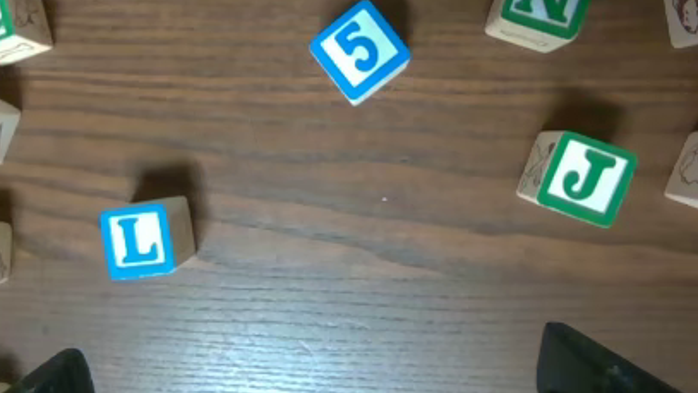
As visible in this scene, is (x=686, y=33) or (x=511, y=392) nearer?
(x=686, y=33)

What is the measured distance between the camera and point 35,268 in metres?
0.266

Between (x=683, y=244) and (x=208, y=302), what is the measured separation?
213mm

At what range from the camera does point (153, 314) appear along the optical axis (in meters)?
0.266

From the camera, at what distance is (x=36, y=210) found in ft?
0.862

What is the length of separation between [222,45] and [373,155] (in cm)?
8.6

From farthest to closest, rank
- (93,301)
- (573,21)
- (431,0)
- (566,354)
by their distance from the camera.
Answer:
(93,301) > (431,0) > (573,21) > (566,354)

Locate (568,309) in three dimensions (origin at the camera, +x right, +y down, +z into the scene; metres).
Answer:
(0.096, 0.050, 0.257)

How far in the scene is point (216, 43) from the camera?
251 mm

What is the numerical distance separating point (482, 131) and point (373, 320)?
0.324ft

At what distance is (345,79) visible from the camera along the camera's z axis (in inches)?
8.66

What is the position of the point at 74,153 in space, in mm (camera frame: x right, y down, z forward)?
(-134, -21, 259)

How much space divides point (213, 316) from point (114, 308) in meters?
0.051

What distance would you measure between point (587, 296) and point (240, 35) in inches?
7.63

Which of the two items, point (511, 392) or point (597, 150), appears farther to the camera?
point (511, 392)

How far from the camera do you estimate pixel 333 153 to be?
254mm

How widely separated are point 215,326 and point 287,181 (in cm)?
7.9

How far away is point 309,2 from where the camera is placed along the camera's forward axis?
0.247 metres

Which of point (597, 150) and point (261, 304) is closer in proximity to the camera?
point (597, 150)

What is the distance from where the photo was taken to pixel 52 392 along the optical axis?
7.8 cm

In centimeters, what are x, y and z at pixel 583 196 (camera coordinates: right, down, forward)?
(8.9, 0.0, 22.1)

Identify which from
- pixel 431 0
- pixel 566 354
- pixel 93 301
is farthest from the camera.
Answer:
pixel 93 301

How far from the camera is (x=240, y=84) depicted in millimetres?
252
